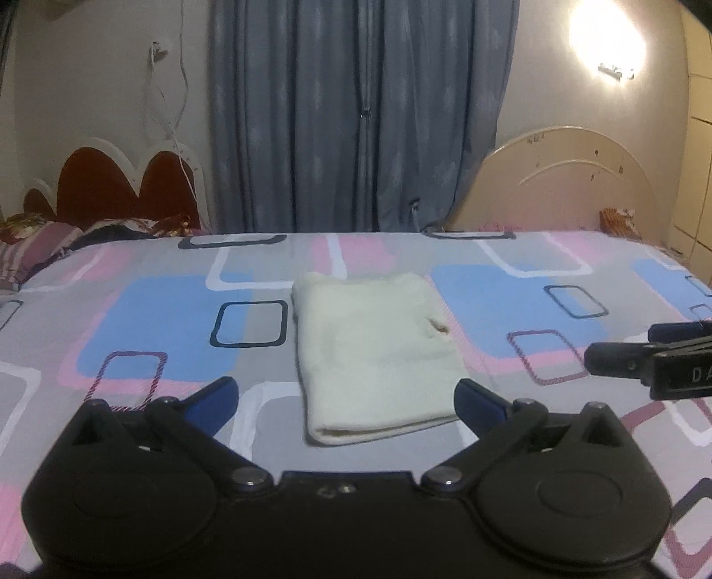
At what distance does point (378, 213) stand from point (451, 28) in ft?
3.142

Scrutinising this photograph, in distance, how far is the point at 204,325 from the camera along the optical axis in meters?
0.437

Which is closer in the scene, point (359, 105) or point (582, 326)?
point (582, 326)

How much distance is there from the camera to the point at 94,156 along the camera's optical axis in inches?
47.24

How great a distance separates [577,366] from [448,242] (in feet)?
1.296

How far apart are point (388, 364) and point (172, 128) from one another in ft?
5.016

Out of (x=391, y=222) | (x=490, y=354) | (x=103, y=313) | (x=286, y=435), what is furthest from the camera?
(x=391, y=222)

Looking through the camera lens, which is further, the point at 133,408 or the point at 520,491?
the point at 133,408

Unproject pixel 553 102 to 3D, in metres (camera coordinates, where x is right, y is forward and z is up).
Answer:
(1.068, 1.244, 1.036)

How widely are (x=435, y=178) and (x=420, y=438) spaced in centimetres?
132.0

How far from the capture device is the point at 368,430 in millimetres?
294

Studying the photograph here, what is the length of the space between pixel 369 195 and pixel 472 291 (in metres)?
1.043

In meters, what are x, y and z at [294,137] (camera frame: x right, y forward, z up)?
(-0.227, 1.281, 0.699)

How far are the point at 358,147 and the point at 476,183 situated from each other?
595 millimetres

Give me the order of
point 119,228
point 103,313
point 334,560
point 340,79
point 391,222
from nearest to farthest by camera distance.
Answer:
point 334,560
point 103,313
point 119,228
point 340,79
point 391,222

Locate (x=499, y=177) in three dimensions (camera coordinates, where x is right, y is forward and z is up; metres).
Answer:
(0.747, 1.441, 0.620)

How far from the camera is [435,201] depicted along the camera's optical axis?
1.414 m

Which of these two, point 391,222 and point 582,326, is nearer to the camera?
point 582,326

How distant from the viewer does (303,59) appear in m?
1.097

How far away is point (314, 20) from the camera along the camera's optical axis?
1.016 meters

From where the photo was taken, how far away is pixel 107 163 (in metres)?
1.233

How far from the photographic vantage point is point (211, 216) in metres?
1.459

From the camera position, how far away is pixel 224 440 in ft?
0.944
